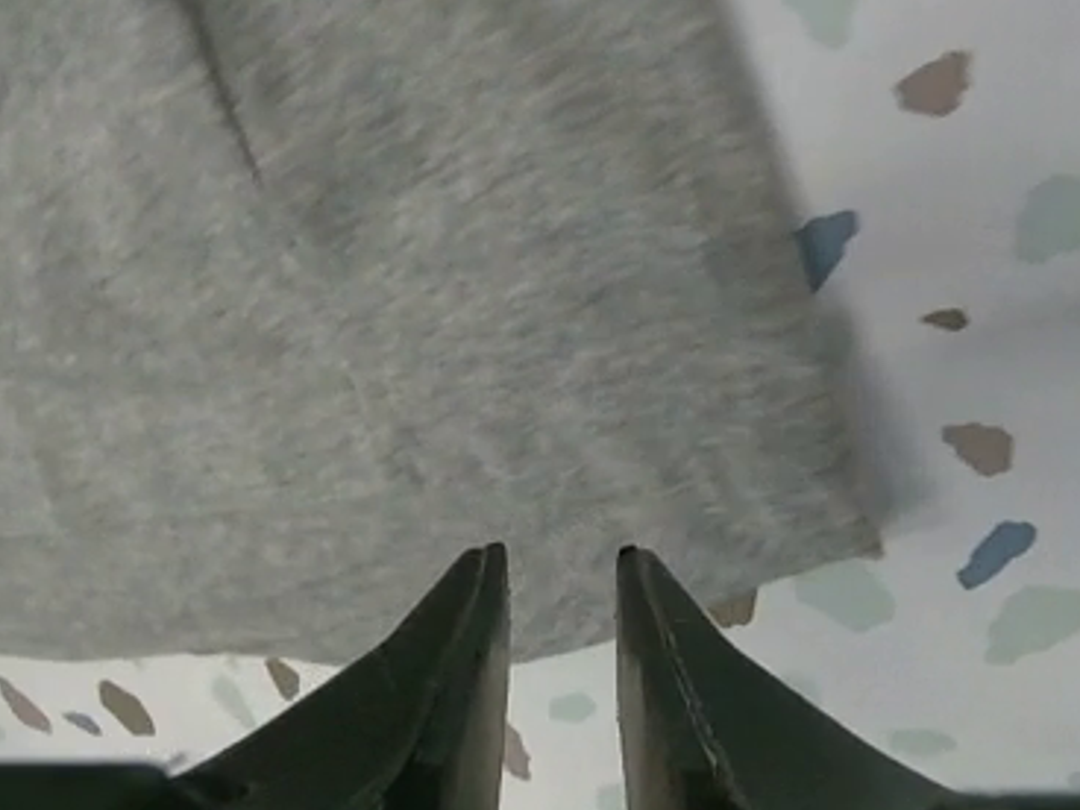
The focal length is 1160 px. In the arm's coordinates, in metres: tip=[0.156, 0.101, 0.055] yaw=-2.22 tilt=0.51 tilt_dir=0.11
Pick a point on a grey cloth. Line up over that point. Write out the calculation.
Grey cloth: pixel (198, 192)
Going straight down, the gripper lands at: (673, 402)
Offset right in the picture: about -0.088 m
Offset up in the picture: about 0.027 m
Picture right, in the arm's axes = (cos(yaw), sin(yaw)) = (cos(-2.22), sin(-2.22)) = (-0.605, -0.797)
Picture up, in the arm's axes = (-sin(yaw), cos(yaw)) = (0.797, -0.605)
Move = offset right * picture right + offset up * picture up = -0.088 * (-0.605, -0.797) + 0.027 * (0.797, -0.605) = (0.075, 0.054) m
New position = tip + move = (0.156, 0.101) + (0.075, 0.054) = (0.231, 0.155) m
Distance to move = sqrt(0.075^2 + 0.054^2) = 0.092 m
Lined up already (within 0.02 m)? 0.092 >= 0.02, so no
